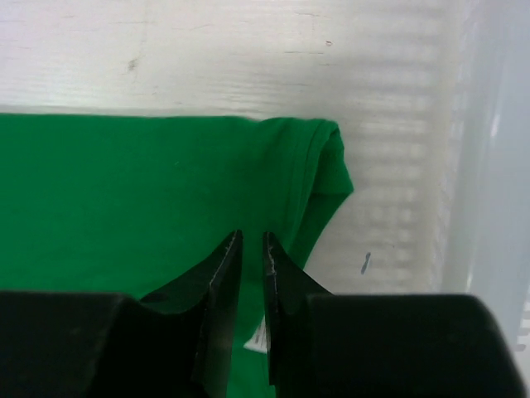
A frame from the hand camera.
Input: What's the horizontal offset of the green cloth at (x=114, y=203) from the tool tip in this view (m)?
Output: left 0.073 m
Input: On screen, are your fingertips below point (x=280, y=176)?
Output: yes
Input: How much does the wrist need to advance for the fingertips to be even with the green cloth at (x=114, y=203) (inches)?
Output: 1.0 in
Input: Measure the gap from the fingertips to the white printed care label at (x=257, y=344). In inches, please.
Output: 2.7 in
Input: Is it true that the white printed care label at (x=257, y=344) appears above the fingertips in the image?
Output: no
